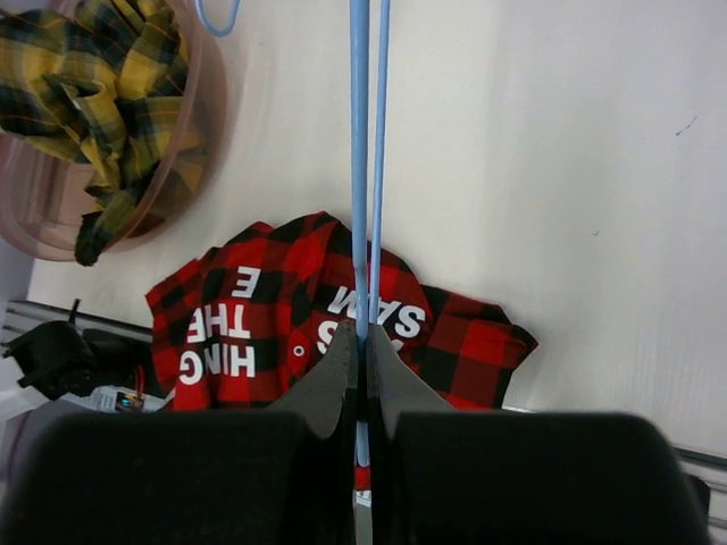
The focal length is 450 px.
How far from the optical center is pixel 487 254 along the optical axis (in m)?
0.482

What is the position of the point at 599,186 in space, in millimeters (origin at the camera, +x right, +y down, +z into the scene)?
(235, -92, 449)

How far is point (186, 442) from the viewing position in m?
0.033

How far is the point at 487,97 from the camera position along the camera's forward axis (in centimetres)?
50.1

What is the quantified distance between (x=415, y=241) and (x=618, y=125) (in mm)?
240

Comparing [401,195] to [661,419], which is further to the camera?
[401,195]

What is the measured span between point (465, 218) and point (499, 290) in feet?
0.288

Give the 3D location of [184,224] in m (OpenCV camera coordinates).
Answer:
(-0.267, -0.077, 0.644)

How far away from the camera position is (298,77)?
60.0cm

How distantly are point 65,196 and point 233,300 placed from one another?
444mm

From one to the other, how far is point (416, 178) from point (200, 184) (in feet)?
0.996

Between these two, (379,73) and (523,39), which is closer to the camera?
(523,39)

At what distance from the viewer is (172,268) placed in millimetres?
644

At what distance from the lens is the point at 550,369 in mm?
447

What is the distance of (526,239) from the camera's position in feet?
1.539

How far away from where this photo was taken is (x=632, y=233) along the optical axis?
0.434 m

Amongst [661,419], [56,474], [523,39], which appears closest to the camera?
[56,474]
